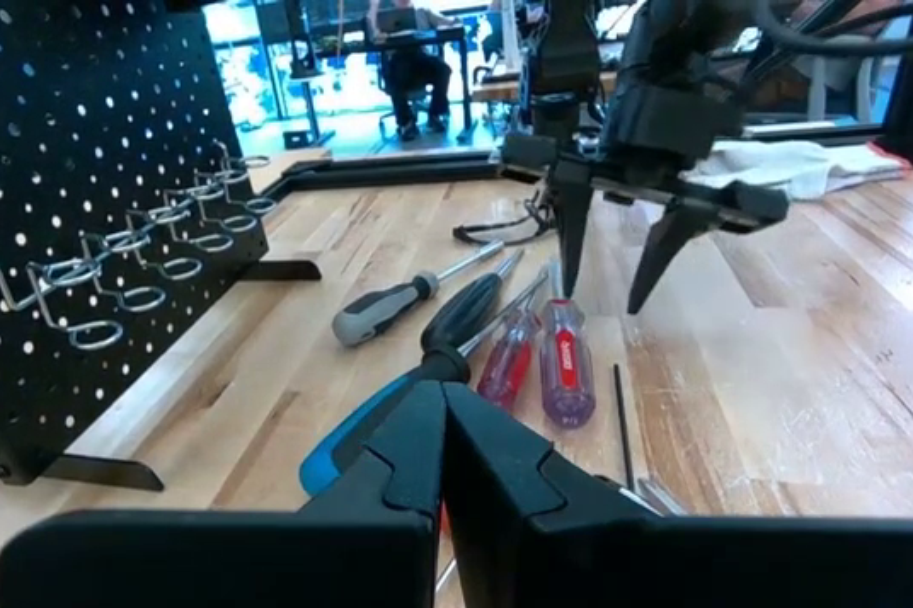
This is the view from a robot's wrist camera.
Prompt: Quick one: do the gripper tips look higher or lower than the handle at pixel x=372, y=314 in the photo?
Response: lower

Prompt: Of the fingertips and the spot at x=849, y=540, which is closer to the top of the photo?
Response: the fingertips

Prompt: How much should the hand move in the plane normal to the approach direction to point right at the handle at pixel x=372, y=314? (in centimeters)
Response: left: 2.4 / down: 8.8

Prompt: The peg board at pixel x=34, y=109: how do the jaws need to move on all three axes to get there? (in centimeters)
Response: left: 20.5 / up: 5.8 / forward: 22.0

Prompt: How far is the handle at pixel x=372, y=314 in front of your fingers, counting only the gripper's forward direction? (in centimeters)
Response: 29.4

